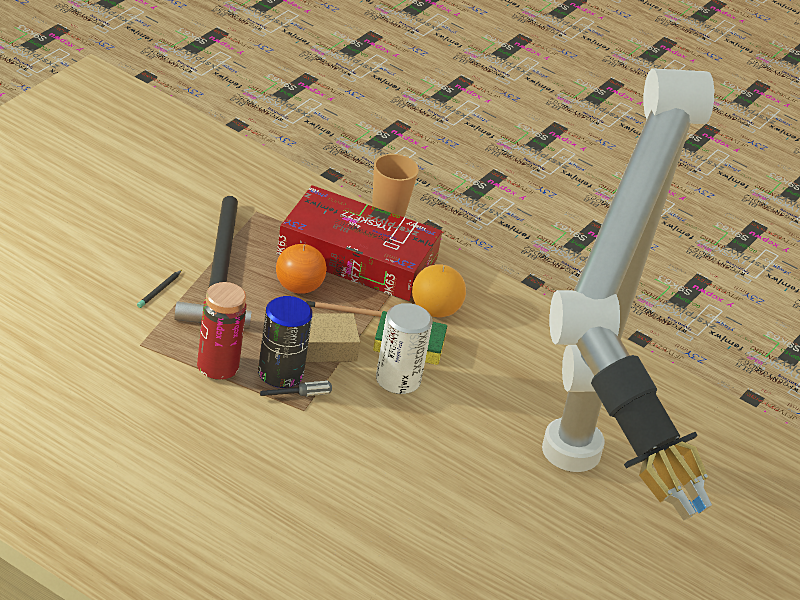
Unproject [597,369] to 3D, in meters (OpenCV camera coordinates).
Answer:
(0.232, 0.082, 2.615)

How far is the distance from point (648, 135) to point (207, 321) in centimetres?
74.6

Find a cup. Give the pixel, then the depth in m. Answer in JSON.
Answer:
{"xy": [393, 183], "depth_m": 3.424}

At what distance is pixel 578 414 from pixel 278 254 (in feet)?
1.94

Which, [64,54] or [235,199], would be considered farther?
[64,54]

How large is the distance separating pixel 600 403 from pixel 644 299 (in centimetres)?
146.7

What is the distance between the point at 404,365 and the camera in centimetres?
315.8

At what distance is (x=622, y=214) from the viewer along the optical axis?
2649 millimetres

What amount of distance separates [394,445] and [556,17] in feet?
7.90

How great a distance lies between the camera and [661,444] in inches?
101.84

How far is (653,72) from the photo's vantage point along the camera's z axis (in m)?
2.69

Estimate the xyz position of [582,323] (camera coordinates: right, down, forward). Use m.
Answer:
(0.214, 0.028, 2.615)

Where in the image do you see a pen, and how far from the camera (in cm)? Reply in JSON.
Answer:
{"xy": [344, 308], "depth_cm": 331.6}

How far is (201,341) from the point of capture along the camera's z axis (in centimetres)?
313.5

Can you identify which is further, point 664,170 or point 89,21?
point 89,21

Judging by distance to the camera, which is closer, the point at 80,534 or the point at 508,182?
the point at 80,534

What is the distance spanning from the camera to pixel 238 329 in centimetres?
311.1

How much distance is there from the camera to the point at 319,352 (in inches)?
126.47

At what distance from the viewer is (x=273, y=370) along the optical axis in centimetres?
314.7
